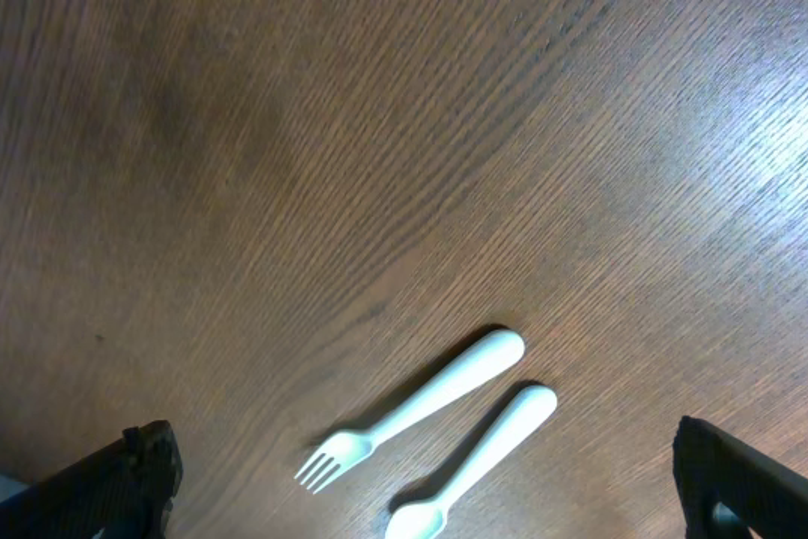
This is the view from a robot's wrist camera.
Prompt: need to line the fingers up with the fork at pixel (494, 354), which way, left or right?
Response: I'd say right.

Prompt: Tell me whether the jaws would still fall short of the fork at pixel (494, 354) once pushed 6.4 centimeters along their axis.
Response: Yes

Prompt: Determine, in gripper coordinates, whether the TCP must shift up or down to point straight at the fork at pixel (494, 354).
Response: In gripper coordinates, the vertical direction toward the fork at pixel (494, 354) is down.

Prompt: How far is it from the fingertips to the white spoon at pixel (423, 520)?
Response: Distance is 0.246 meters.

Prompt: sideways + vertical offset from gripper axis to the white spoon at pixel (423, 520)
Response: It's 0.005 meters right and 0.201 meters down in the gripper's frame.

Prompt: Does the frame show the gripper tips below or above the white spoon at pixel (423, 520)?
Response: In the frame, the gripper tips are above the white spoon at pixel (423, 520).

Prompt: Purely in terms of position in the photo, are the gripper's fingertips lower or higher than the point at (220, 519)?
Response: In the photo, the gripper's fingertips appear higher than the point at (220, 519).

